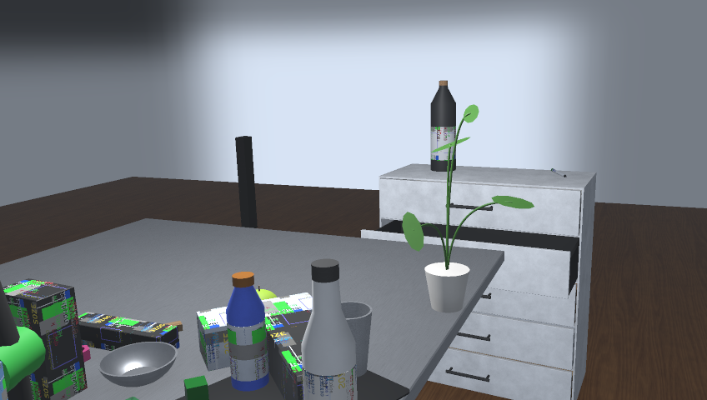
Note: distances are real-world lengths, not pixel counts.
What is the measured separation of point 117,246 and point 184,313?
0.573 m

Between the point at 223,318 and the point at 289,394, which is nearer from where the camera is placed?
the point at 289,394

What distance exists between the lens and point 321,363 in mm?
641

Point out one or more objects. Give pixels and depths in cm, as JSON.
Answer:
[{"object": "bottle", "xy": [328, 340], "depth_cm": 64.0}, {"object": "box", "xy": [56, 332], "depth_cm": 81.4}, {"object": "block", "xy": [196, 388], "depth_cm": 80.2}, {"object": "bowl", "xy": [137, 363], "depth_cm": 92.1}]

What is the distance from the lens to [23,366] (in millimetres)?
708

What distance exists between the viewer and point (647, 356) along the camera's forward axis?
2.246m

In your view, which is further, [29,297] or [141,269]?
[141,269]

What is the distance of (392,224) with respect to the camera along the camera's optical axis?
2.134 m

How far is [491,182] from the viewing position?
6.134ft

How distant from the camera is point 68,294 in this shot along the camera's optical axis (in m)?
0.828

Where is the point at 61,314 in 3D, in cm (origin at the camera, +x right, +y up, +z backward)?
(-39.7, -15.6, -81.9)

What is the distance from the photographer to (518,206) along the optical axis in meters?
1.022

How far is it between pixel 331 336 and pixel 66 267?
1.034 m

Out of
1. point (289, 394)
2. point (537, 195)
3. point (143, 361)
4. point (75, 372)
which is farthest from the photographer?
point (537, 195)

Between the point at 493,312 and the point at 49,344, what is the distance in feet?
4.691

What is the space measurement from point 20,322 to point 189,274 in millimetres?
552

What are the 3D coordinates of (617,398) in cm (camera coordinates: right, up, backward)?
(86.1, -64.9, -196.6)

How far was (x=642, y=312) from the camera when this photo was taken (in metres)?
2.637
